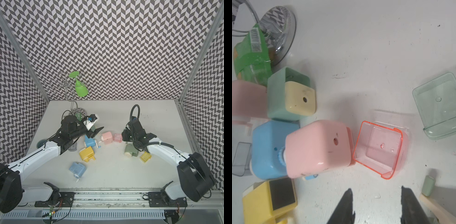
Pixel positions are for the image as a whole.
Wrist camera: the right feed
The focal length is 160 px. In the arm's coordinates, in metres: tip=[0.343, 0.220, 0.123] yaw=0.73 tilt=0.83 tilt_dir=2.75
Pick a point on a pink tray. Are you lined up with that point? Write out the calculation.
Pink tray: pixel (378, 150)
Going straight down, the gripper lands at: (408, 172)
Offset right in the image ≈ -0.038 m
Offset up in the image ≈ 0.025 m
Image right, in the arm's axes = (cos(yaw), sin(yaw)) = (cos(0.73), sin(0.73)) = (0.745, 0.667)
Image up, in the arm's axes = (-sin(yaw), cos(yaw)) = (-0.667, 0.745)
Move = offset right × image right + offset up × image up = -0.038 × (0.745, 0.667) + 0.025 × (-0.667, 0.745) = (-0.045, -0.007) m
New position = tip + move = (0.343, 0.220) + (-0.045, -0.007) = (0.298, 0.213) m
Length of the move = √((-0.045)² + (-0.007)²) = 0.046 m
Lined up (within 0.02 m)? 0.046 ≥ 0.02, so no
